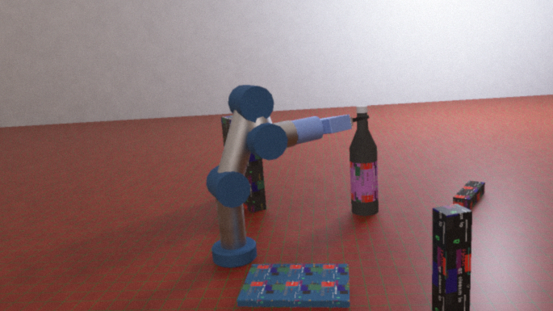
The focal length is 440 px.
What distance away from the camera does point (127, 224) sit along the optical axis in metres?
1.283

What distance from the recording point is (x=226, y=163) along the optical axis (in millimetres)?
947

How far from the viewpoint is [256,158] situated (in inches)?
50.24

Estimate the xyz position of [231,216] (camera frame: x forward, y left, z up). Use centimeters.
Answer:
(96.3, 9.9, -13.5)

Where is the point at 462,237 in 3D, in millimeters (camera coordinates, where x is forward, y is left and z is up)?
(694, -298, -130)

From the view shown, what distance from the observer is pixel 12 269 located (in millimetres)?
1052

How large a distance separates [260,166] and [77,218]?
601mm

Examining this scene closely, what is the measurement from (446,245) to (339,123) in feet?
1.274

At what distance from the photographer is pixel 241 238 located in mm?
985

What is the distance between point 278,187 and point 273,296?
720 mm

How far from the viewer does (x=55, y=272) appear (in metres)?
1.018

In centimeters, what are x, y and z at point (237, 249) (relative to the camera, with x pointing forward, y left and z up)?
(98.1, 8.6, -21.0)

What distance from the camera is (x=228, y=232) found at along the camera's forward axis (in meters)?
0.971

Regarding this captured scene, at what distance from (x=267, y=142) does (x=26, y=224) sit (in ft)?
2.950

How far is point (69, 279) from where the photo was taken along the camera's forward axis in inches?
38.48

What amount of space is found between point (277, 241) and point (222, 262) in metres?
0.173

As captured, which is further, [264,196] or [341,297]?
[264,196]

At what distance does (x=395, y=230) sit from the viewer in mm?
1097

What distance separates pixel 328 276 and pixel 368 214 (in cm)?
37.4
